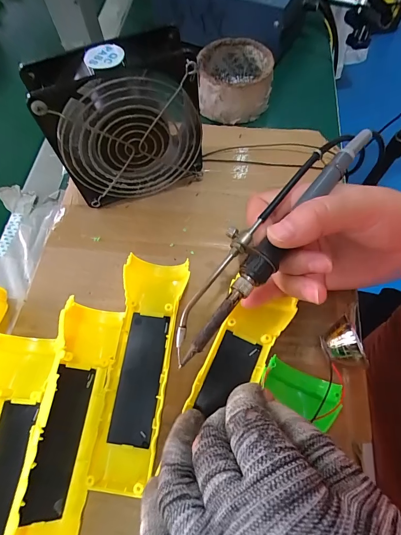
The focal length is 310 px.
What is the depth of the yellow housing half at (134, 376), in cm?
23.2
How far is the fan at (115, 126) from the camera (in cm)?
26.7
